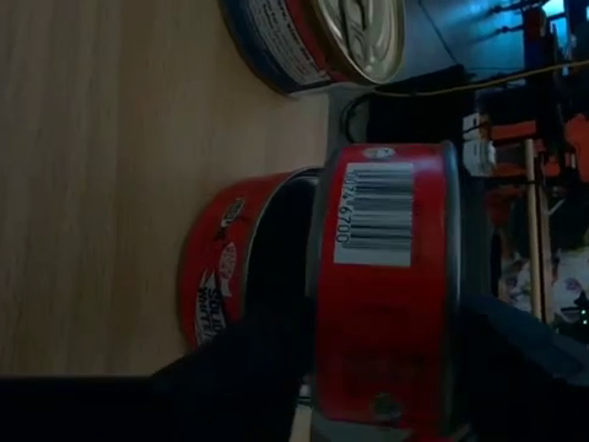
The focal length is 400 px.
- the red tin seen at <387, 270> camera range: 8.4 cm
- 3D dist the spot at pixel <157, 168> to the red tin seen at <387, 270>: 8.8 cm
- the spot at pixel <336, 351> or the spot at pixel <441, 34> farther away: the spot at pixel <441, 34>
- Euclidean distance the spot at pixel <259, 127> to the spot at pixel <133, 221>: 7.3 cm
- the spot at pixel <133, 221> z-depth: 12.9 cm
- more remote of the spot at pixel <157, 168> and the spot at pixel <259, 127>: the spot at pixel <259, 127>
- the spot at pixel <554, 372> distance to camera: 5.7 cm
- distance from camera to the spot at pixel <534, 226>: 225.7 cm
